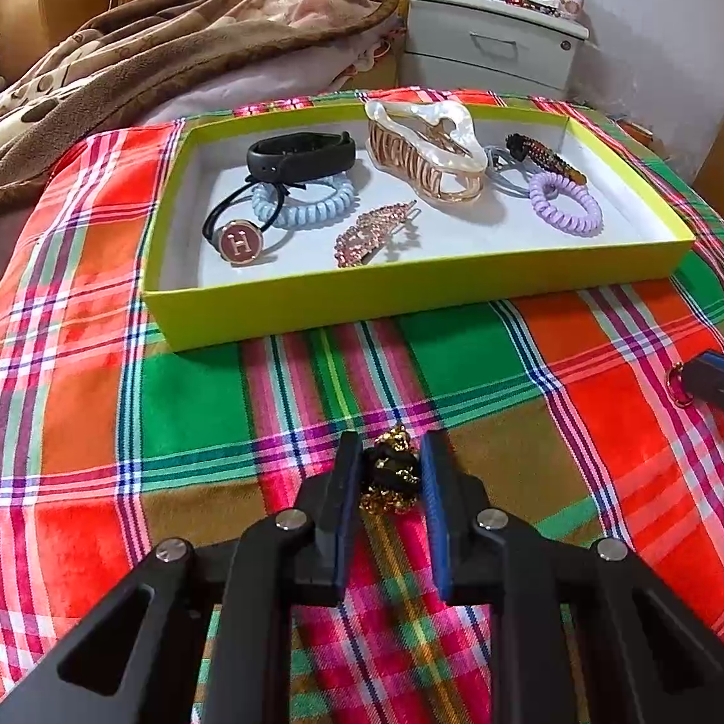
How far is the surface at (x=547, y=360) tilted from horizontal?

0 degrees

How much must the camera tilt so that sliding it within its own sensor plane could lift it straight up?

58 degrees

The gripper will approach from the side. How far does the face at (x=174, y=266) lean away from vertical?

14 degrees

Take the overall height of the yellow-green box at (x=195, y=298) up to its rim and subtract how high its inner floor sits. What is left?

3.0 cm

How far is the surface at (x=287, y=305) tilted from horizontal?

88 degrees

